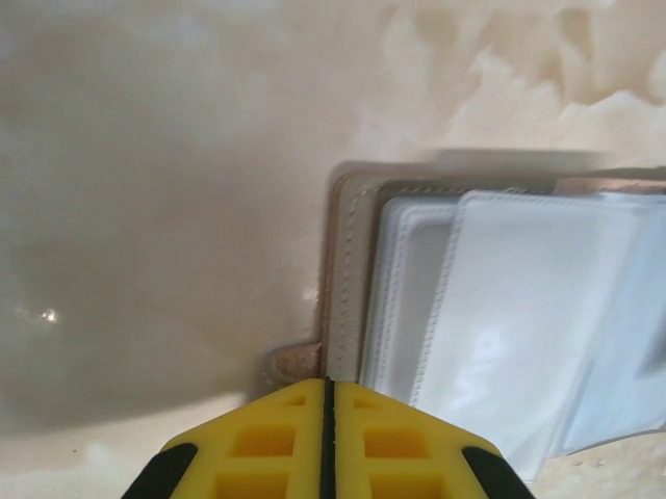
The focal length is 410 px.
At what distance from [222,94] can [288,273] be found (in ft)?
0.128

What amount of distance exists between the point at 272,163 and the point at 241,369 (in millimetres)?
48

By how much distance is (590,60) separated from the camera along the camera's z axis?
0.318ft

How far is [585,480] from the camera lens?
0.176 meters

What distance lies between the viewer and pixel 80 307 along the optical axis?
7.9cm

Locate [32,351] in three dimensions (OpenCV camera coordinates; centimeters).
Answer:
(-5.7, 1.9, 7.9)

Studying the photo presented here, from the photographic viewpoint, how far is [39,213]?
7.0 cm

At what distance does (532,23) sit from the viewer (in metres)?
0.088

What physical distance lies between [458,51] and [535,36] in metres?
0.020

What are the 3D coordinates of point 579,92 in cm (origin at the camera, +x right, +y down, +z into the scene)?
(6.2, -3.9, 9.9)

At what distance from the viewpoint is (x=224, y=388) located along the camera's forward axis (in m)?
0.096

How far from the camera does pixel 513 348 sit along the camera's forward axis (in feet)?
0.364

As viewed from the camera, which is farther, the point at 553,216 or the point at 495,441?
the point at 495,441

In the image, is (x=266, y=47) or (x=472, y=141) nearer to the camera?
(x=266, y=47)

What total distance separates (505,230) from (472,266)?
0.037 ft

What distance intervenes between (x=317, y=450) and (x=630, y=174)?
0.115 meters

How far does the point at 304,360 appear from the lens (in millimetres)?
100

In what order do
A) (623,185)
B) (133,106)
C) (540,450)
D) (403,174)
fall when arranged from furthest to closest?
(540,450) > (623,185) > (403,174) > (133,106)

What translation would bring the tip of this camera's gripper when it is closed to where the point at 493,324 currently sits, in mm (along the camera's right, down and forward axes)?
(42, -16, 11)

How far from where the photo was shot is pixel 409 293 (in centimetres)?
9.4

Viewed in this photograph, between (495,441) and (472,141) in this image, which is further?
(495,441)

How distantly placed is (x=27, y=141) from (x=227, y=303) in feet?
0.150

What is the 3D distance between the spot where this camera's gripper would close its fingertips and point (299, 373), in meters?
0.011

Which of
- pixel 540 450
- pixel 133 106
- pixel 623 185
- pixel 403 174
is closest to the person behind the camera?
pixel 133 106

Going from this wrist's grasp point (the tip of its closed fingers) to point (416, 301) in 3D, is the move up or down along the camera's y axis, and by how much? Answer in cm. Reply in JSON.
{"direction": "up", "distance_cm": 2.3}

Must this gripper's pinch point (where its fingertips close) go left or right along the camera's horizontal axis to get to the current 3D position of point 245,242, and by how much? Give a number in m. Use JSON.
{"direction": "left", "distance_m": 0.018}

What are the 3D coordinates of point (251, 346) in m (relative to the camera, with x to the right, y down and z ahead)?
(-0.017, 0.022, 0.095)
